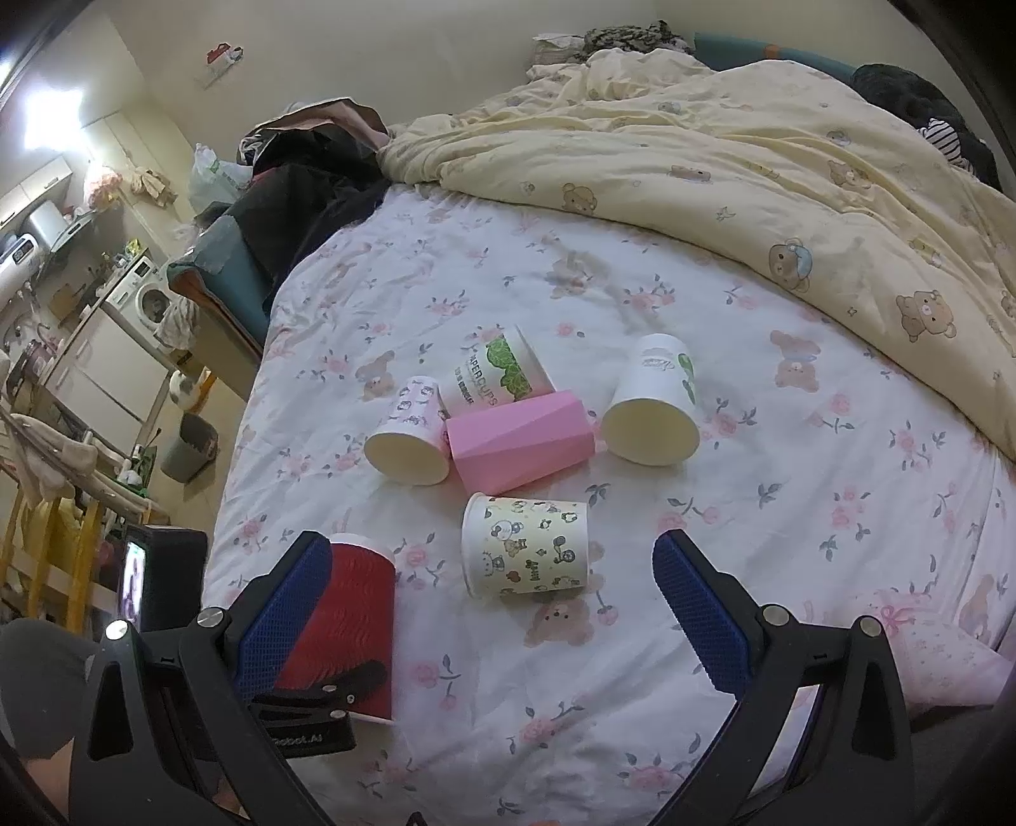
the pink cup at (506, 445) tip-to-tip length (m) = 0.09
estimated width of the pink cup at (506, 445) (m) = 0.06
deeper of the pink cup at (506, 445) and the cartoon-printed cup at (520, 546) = pink cup
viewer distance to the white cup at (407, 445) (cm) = 29
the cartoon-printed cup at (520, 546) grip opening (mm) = 71
